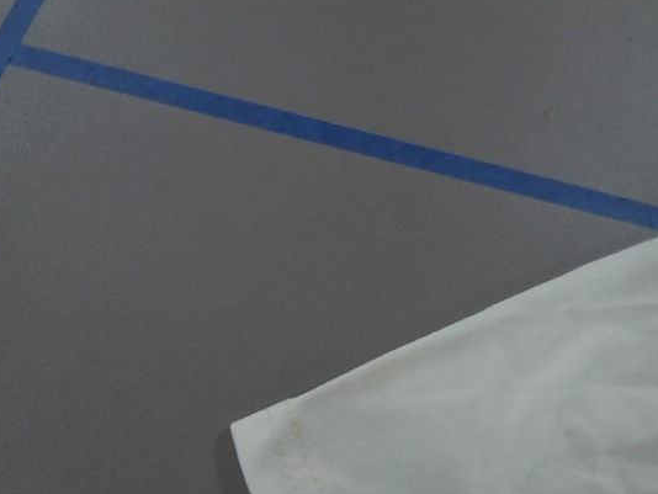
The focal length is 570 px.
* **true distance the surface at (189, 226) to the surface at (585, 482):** 0.150 metres
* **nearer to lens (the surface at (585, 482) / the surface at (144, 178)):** the surface at (585, 482)
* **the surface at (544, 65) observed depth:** 0.236 metres
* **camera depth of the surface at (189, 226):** 0.197 metres
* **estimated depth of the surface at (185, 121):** 0.212 metres
